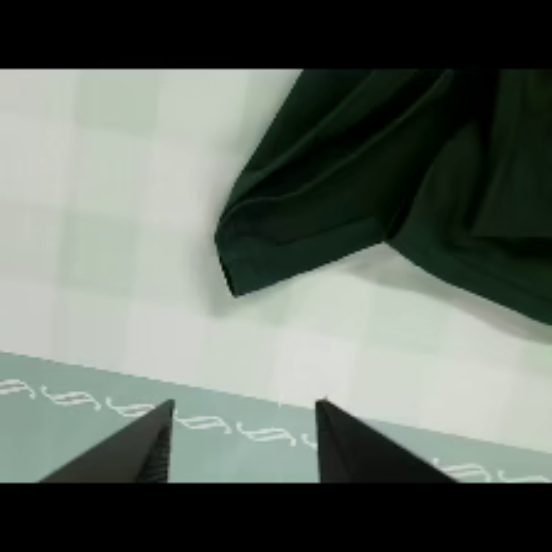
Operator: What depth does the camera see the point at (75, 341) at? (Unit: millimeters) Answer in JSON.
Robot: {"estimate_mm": 295}
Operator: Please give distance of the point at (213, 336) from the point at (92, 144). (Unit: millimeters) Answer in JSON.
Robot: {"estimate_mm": 112}
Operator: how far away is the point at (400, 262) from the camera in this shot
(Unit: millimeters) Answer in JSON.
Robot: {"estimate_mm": 281}
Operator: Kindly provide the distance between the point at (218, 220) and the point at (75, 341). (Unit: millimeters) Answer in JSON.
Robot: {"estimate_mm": 98}
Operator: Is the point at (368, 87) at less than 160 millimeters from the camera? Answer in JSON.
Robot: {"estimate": false}
